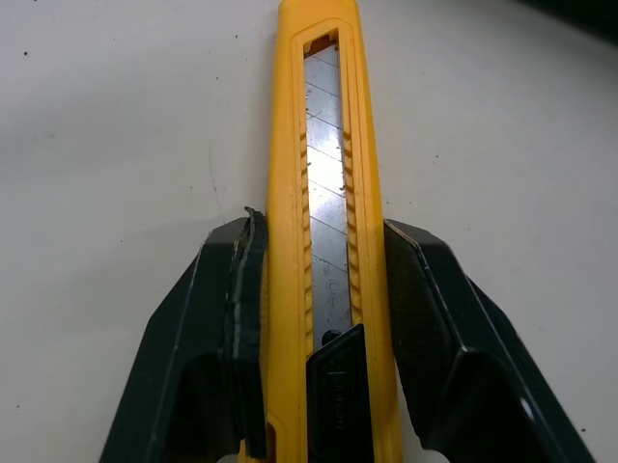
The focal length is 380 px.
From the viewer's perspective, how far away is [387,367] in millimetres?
79

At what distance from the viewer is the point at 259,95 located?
115 mm

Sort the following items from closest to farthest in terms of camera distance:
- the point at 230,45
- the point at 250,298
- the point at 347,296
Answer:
the point at 250,298, the point at 347,296, the point at 230,45

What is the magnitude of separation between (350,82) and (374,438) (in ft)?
0.291

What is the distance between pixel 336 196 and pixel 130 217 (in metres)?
0.059

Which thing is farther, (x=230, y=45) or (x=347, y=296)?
(x=230, y=45)

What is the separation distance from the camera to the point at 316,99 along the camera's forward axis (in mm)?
107

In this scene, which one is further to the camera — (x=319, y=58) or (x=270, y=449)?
(x=319, y=58)

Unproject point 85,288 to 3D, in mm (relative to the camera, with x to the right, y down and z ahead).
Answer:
(-60, 16, 101)

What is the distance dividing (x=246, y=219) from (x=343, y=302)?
0.030m

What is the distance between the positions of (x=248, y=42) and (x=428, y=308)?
0.328ft

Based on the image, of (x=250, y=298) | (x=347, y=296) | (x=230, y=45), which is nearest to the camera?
(x=250, y=298)

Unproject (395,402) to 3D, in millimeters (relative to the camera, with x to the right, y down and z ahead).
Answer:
(18, 36, 77)

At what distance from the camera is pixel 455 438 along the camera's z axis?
6.4cm

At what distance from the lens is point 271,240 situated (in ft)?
0.296

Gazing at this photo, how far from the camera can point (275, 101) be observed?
10.6cm

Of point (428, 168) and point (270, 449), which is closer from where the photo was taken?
point (270, 449)

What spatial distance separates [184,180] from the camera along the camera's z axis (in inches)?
4.29

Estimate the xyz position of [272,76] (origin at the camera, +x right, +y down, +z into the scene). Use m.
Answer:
(-0.011, -0.047, 0.115)

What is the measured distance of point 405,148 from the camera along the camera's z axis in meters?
0.111

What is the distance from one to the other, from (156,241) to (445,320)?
0.257 feet

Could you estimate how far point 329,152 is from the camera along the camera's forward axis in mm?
101

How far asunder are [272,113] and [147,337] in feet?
0.227
